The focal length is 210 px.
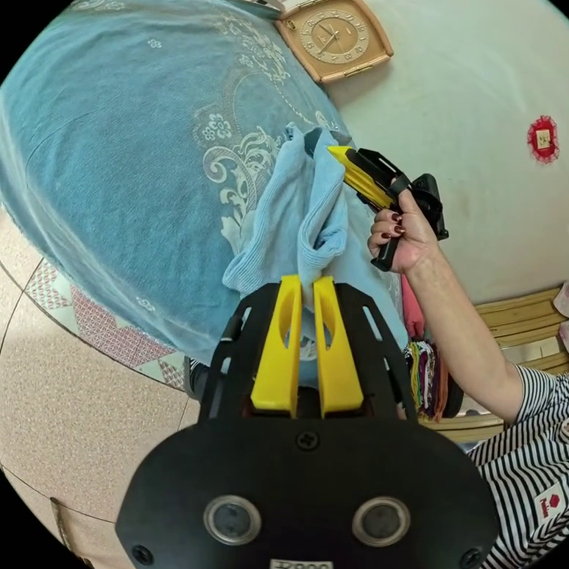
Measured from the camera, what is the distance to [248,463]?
0.043 metres

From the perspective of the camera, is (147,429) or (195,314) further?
(147,429)

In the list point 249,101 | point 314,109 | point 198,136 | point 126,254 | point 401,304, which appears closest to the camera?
point 126,254

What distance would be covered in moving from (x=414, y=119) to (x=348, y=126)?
396mm

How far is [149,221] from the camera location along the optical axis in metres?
0.186

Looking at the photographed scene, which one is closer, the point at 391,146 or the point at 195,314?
the point at 195,314

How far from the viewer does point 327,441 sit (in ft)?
0.153

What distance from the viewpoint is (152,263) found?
196 millimetres

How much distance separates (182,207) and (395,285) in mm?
1340

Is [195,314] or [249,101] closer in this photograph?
[195,314]

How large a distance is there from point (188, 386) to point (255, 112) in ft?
3.231

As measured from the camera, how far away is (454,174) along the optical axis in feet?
3.053

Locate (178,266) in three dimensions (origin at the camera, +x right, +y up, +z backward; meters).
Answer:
(-0.117, 0.019, -0.213)

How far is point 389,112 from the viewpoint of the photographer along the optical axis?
0.817 m

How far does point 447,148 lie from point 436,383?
1545mm

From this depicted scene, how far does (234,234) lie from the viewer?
0.272m

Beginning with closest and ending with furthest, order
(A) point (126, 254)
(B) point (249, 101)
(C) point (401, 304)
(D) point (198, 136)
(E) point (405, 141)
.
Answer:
(A) point (126, 254) → (D) point (198, 136) → (B) point (249, 101) → (E) point (405, 141) → (C) point (401, 304)

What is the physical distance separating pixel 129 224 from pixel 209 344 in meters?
0.206

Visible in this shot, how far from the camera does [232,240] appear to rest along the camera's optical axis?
0.267m

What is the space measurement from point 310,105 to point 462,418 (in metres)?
2.887

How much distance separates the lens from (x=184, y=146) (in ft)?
0.710

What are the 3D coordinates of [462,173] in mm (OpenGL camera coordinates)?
(1139, 737, -899)

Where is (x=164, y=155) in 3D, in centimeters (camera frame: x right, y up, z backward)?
(-14.6, 15.0, -19.5)
